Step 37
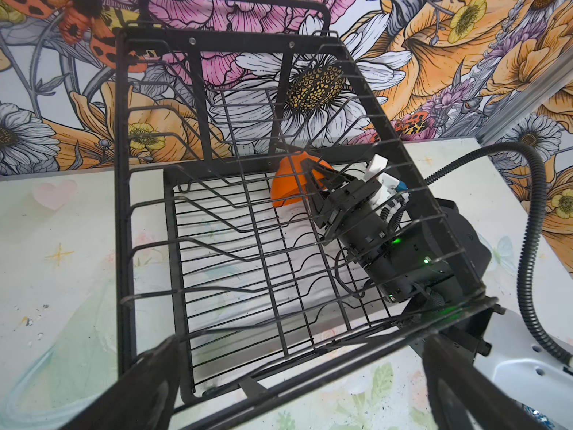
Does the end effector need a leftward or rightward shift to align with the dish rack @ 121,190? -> left
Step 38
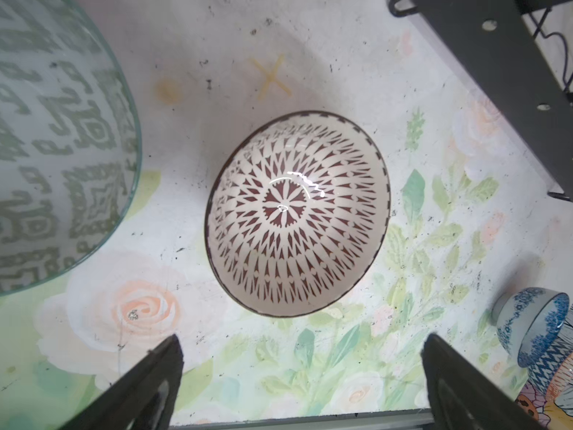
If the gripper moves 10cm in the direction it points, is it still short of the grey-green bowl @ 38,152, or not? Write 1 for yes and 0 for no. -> 0
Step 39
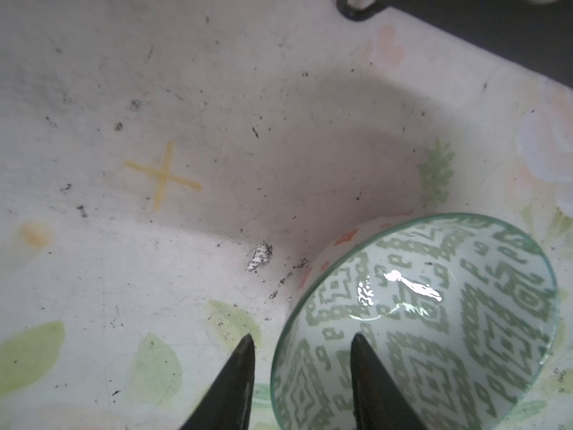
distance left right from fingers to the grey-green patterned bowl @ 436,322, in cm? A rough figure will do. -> 8cm to the right
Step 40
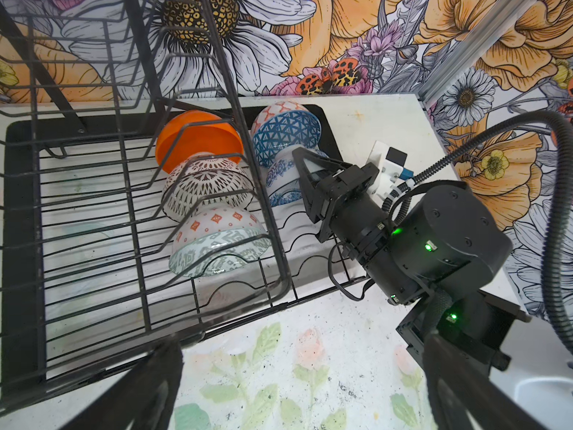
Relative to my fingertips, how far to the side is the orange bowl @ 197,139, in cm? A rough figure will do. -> 13cm to the left
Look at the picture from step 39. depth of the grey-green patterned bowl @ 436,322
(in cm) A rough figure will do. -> 14cm
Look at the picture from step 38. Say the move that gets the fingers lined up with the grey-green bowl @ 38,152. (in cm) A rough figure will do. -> 13cm to the left, 6cm up
